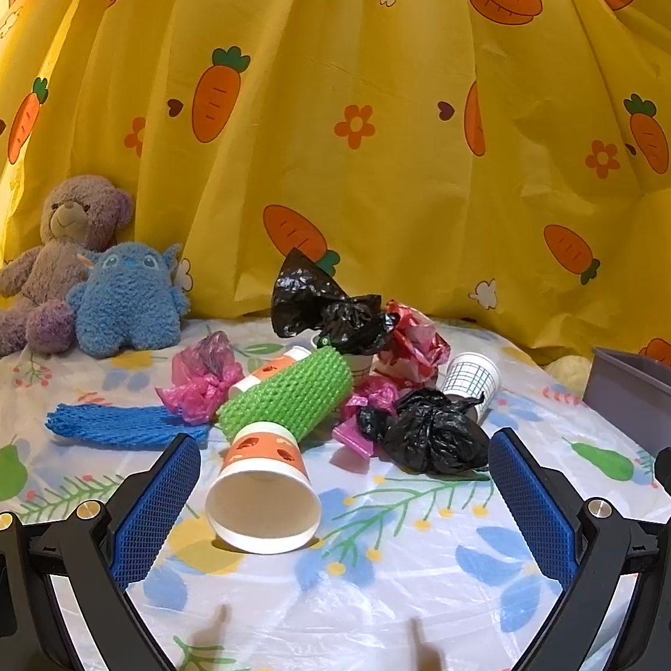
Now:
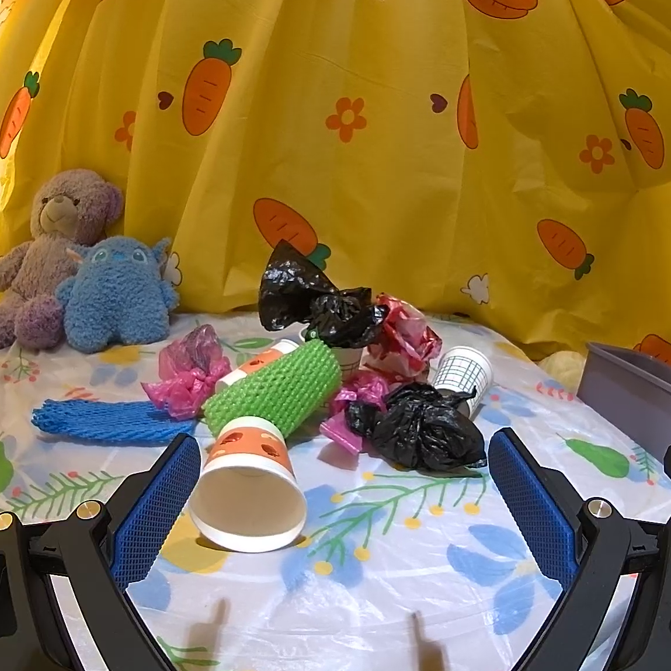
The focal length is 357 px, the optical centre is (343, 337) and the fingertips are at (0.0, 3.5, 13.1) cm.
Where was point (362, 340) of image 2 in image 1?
[374, 347]
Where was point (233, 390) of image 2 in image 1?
[247, 396]
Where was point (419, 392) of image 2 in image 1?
[429, 397]
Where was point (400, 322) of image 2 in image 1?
[409, 328]
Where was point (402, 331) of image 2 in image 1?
[411, 338]
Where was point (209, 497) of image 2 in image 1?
[225, 500]
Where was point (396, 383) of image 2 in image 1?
[406, 389]
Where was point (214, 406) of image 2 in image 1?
[228, 412]
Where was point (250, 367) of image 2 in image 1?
[264, 373]
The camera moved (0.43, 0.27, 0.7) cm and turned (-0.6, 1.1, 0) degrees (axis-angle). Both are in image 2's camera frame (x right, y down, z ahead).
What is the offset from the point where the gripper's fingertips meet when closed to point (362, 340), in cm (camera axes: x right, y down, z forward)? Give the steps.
Match in image 1: (374, 347)
Lens distortion: small
Without the rotation = (374, 347) rotated by (0.6, -1.1, 0) degrees = (367, 343)
Shift in x = 367 - 362 = 5 px, too small to triangulate
Estimated depth ~ 32.4 cm
Right of the camera = (x - centre x) * depth / focal length = (362 - 343) * 32.4 / 357 = 1.7 cm
Down from the camera = (y - centre y) * depth / focal length = (340 - 337) * 32.4 / 357 = 0.3 cm
Offset = (right, down, depth) - fingertips = (1.7, 0.3, 32.4) - (0.0, 3.5, 13.1) = (1.7, -3.2, 19.3) cm
Between the fingers? no
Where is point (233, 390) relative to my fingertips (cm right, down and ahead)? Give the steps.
Match in image 1: (247, 396)
Lens distortion: small
Without the rotation = (247, 396) rotated by (0.6, -1.1, 0) degrees = (240, 392)
Shift in x = 240 - 233 = 7 px, too small to triangulate
Estimated depth ~ 26.9 cm
Right of the camera ~ -8.7 cm
Down from the camera ~ 4.2 cm
Offset = (right, down, depth) - fingertips = (-8.7, 4.2, 26.9) - (0.0, 3.5, 13.1) = (-8.7, 0.7, 13.8) cm
Between the fingers? no
